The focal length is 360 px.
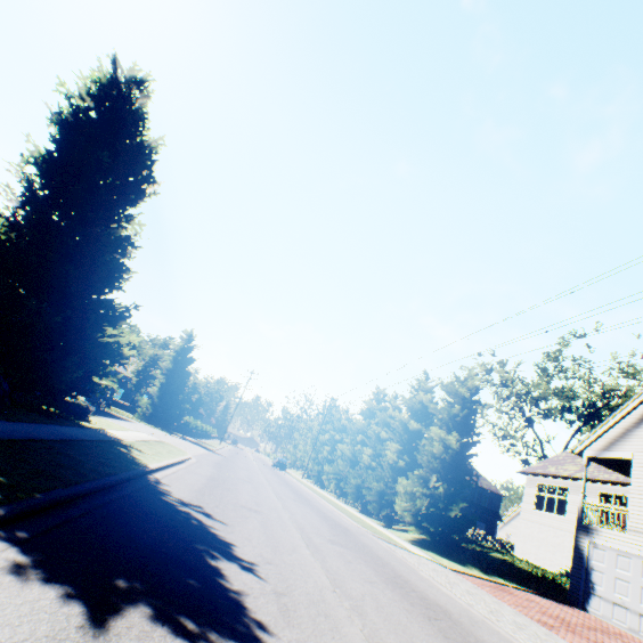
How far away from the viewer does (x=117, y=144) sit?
14.5m

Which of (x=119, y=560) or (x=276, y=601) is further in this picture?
(x=276, y=601)

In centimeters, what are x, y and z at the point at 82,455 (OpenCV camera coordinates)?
(-533, 301, 795)

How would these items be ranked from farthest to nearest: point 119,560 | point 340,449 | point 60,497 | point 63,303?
point 340,449, point 63,303, point 60,497, point 119,560

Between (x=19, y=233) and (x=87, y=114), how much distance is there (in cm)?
527

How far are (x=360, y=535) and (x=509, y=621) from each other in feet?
21.4

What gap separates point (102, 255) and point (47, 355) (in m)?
4.01

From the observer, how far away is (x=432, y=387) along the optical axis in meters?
29.1

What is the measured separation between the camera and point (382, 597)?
6.70 metres

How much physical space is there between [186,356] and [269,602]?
35912 mm

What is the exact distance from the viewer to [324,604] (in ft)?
16.8

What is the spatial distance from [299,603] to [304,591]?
62 cm

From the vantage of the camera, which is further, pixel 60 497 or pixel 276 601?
pixel 60 497

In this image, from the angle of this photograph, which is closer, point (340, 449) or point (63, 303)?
point (63, 303)

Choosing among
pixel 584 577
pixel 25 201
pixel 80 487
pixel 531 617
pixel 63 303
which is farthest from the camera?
pixel 584 577

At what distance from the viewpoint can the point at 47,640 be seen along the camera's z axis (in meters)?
2.37

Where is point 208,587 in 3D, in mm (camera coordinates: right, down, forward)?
(-1336, 3140, 4166)

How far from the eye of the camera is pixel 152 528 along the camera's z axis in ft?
17.8

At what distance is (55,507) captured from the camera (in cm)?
472

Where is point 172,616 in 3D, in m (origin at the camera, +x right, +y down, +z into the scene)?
(-1.38, 2.74, 3.28)

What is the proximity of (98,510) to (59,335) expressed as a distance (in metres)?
10.6

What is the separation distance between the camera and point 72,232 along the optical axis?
42.4ft

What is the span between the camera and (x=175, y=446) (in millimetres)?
19614
